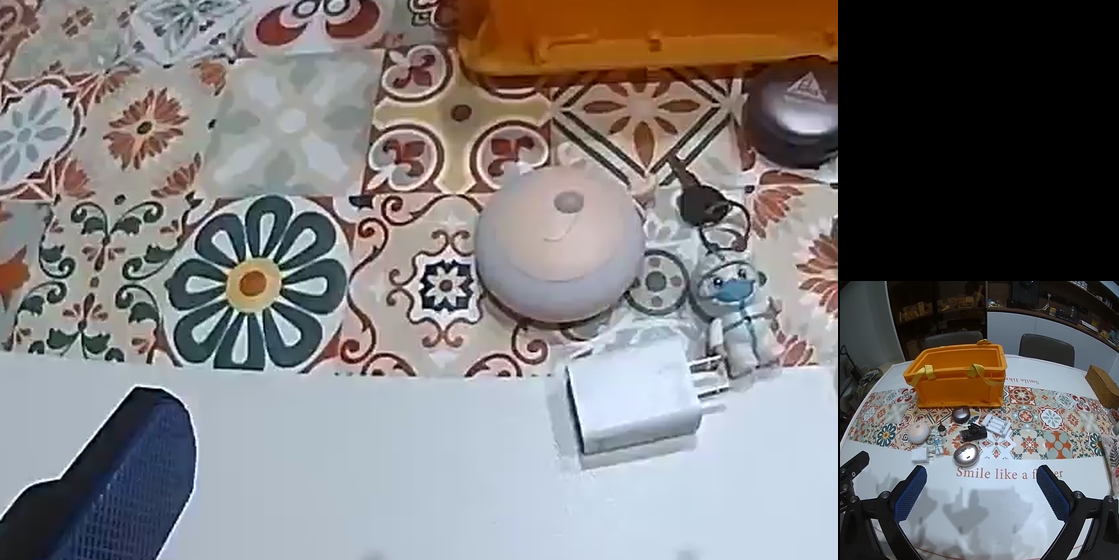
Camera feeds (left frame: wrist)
Test: the pale round dome at (563, 250) width greater than 4 inches? True or false?
Answer: False.
